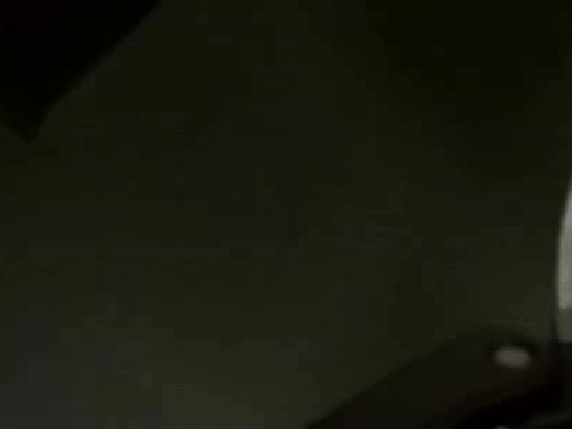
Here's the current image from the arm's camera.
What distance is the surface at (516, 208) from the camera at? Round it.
168 cm
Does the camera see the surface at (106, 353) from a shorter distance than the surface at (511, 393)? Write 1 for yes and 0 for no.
0
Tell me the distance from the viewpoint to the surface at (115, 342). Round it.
164 cm
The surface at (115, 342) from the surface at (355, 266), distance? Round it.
38 cm
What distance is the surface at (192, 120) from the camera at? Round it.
170 cm
